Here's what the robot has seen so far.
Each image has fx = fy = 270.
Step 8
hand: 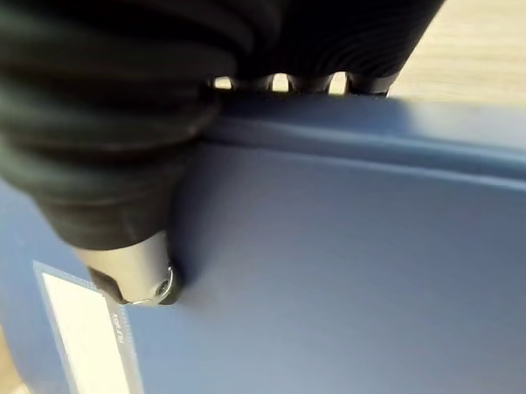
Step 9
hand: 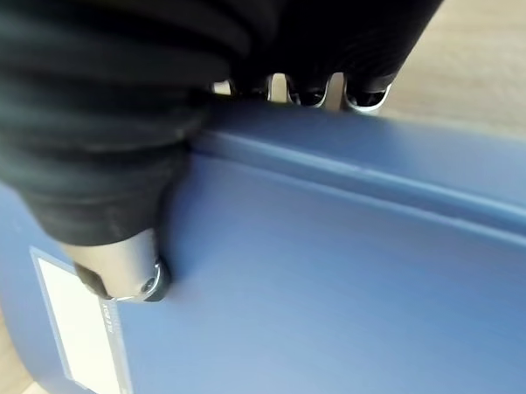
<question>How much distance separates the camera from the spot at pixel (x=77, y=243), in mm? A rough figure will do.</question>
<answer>Roughly 72 millimetres.</answer>
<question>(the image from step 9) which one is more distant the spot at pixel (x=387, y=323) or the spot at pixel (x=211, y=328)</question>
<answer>The spot at pixel (x=211, y=328).</answer>
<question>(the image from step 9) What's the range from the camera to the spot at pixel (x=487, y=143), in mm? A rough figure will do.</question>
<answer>Roughly 76 millimetres.</answer>
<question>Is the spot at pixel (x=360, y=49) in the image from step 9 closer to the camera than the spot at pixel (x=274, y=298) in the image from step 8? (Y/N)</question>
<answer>Y.</answer>
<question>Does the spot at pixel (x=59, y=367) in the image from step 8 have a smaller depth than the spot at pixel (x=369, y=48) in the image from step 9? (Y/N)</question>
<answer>N.</answer>
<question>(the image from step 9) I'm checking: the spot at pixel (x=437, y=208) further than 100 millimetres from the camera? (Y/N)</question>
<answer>N.</answer>
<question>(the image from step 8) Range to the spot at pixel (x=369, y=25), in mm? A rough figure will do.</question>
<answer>Roughly 69 millimetres.</answer>
